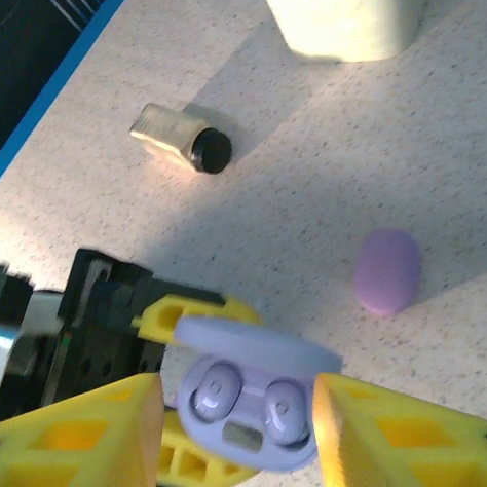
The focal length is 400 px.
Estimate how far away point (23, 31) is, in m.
0.586
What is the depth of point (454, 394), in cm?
24.9
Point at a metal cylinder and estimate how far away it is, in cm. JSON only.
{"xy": [179, 138], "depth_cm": 37.8}
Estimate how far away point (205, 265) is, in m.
0.365
